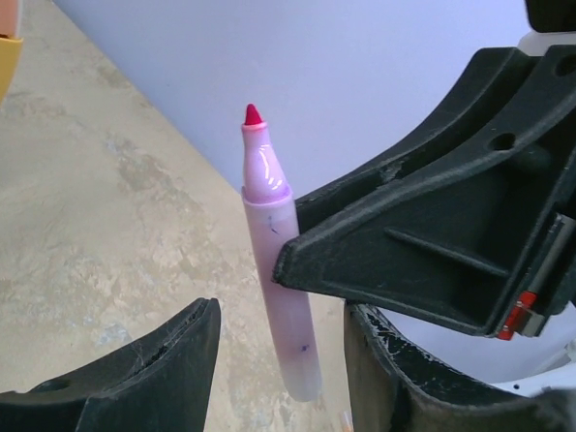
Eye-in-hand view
> depth of the pink pen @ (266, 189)
Use mm.
114 mm
